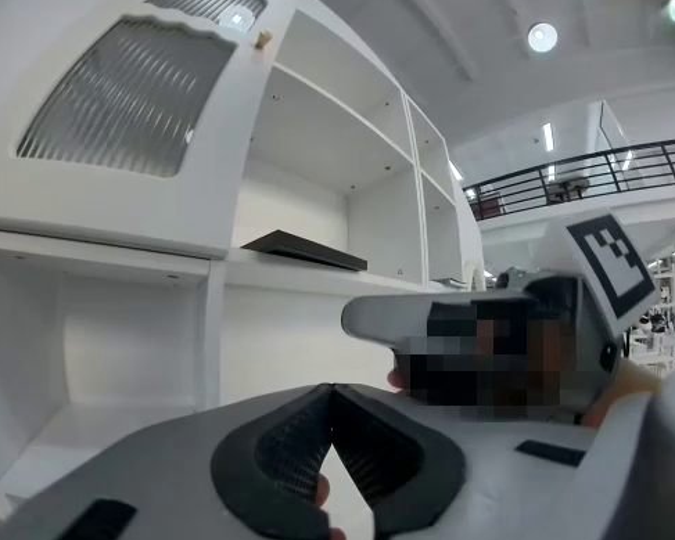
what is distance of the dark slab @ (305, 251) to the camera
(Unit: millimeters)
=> ~214 millimeters
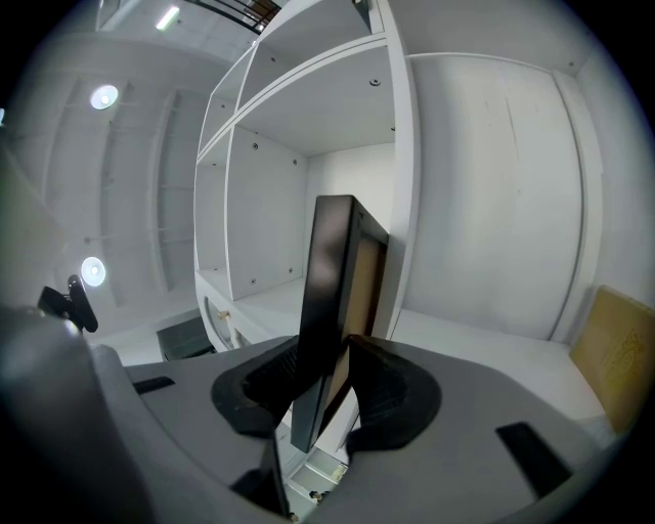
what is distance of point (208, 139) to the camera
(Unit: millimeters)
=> ~374 millimeters
